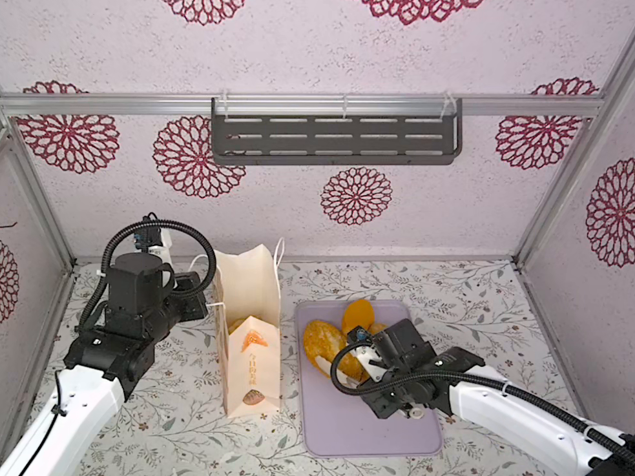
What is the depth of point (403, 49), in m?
0.885
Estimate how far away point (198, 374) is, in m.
1.032
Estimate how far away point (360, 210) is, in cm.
118.6
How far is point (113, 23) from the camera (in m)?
0.845
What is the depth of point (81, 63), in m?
0.900
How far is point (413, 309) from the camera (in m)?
1.141
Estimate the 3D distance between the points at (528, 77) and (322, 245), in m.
0.569
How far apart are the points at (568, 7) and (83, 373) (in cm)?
97.9
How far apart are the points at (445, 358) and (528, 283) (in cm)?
77.9
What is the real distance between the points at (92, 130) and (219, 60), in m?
0.313
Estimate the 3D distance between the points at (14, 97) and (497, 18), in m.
0.906
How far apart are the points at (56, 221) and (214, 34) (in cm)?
59.7
